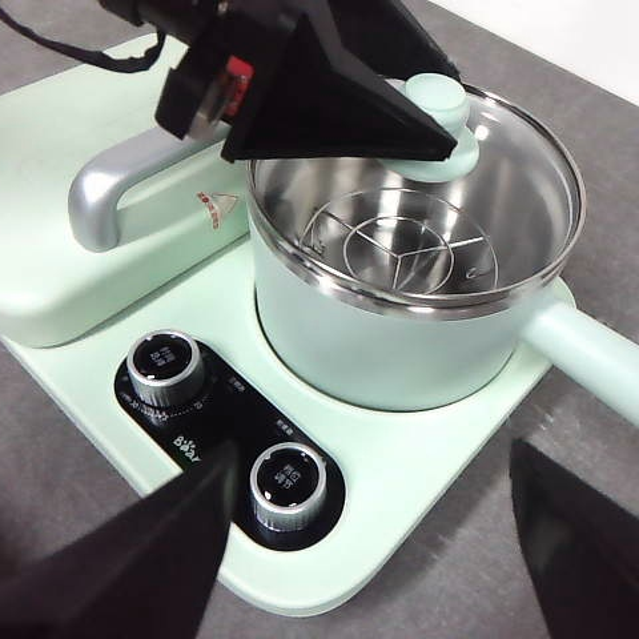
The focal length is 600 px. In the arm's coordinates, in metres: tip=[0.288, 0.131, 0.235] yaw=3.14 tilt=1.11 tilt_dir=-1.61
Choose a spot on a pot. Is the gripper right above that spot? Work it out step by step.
Pot: pixel (384, 305)
Spot straight below the gripper: below the image
Offset right in the image ≈ 0.008 m
Offset up in the image ≈ 0.103 m
Image right, in the arm's axes = (cos(yaw), sin(yaw)) = (cos(3.14), sin(3.14)) = (-1.000, 0.002)
Image up, in the arm's axes = (-sin(yaw), cos(yaw)) = (-0.002, -1.000)
Move = offset right × image right + offset up × image up = 0.008 × (-1.000, 0.002) + 0.103 × (-0.002, -1.000) = (-0.008, -0.103) m
Target = tip + move = (0.288, 0.131) + (-0.008, -0.103) = (0.280, 0.028) m
Length of the move = √((-0.008)² + (-0.103)²) = 0.103 m
Lined up (within 0.02 m)? 0.103 ≥ 0.02, so no
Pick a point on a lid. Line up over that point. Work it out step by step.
Lid: pixel (451, 249)
Spot straight below the gripper: below the image
Offset right in the image ≈ 0.052 m
Offset up in the image ≈ 0.193 m
Image right, in the arm's axes = (cos(yaw), sin(yaw)) = (cos(3.14), sin(3.14)) = (-1.000, 0.002)
Image up, in the arm's axes = (-sin(yaw), cos(yaw)) = (-0.002, -1.000)
Move = offset right × image right + offset up × image up = 0.052 × (-1.000, 0.002) + 0.193 × (-0.002, -1.000) = (-0.052, -0.193) m
Target = tip + move = (0.288, 0.131) + (-0.052, -0.193) = (0.236, -0.062) m
Length of the move = √((-0.052)² + (-0.193)²) = 0.200 m
Lined up before the move (within 0.02 m)? 0.200 ≥ 0.02, so no
